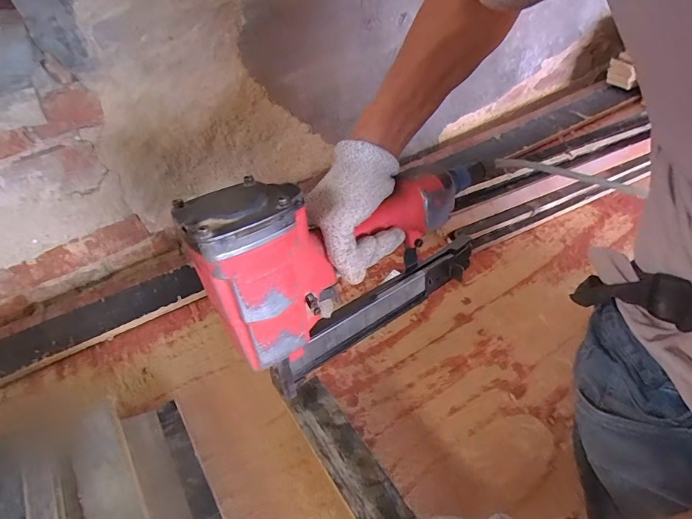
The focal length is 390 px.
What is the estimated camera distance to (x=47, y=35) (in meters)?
0.418

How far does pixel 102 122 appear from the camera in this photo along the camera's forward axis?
51.1 cm

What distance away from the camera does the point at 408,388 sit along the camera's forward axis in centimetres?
49.7

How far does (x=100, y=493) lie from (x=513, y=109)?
1.086 metres

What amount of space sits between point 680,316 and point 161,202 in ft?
2.139

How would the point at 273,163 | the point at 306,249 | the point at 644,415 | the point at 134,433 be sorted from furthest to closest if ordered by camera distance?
the point at 273,163 → the point at 134,433 → the point at 644,415 → the point at 306,249

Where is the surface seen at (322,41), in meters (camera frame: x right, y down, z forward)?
(-0.036, -0.337, 0.599)

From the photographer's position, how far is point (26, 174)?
0.502 metres

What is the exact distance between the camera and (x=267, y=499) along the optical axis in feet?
1.379

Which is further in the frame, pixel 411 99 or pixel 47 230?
pixel 47 230

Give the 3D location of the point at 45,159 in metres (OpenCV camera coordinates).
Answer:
(-0.394, -0.131, 0.508)

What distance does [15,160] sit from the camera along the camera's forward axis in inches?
19.56

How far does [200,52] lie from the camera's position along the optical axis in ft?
1.686

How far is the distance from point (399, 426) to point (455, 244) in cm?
23.7

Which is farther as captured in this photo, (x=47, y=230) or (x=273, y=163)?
(x=273, y=163)

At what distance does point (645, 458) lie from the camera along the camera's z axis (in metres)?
0.333

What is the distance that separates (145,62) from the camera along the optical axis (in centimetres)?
48.7

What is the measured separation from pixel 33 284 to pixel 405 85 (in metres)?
0.621

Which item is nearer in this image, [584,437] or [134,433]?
[584,437]

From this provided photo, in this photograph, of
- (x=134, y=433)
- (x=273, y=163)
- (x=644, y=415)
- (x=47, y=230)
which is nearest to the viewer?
(x=644, y=415)

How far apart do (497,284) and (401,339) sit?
7.16 inches

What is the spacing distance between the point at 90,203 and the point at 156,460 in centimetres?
37.4

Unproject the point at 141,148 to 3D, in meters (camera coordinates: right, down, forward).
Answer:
(-0.287, -0.156, 0.543)
